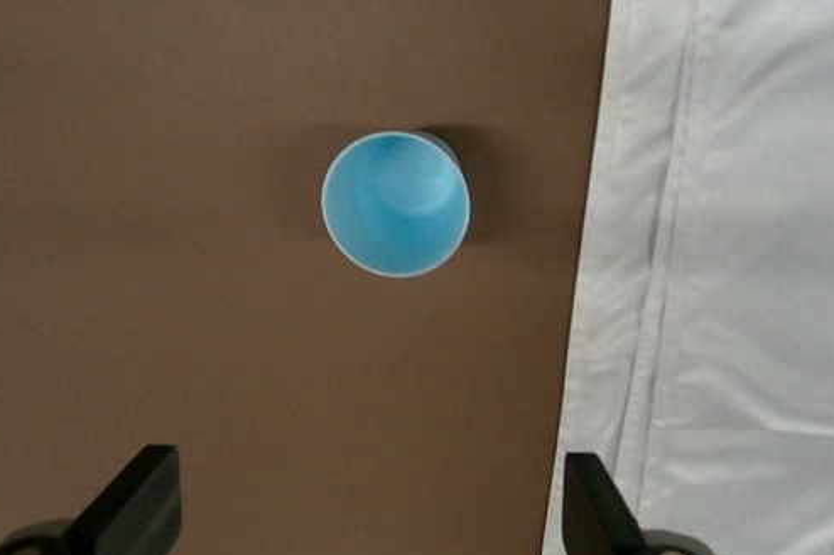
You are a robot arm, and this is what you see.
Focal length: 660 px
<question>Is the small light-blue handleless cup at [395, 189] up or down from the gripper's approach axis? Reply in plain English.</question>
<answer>For pointing at the small light-blue handleless cup at [395, 189], the required vertical shift in the gripper frame is up.</answer>
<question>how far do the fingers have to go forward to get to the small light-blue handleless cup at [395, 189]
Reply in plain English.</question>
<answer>The forward distance from the fingertips along the gripper's axis to the small light-blue handleless cup at [395, 189] is 25.6 cm.</answer>
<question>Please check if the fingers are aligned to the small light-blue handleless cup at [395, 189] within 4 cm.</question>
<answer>No.</answer>
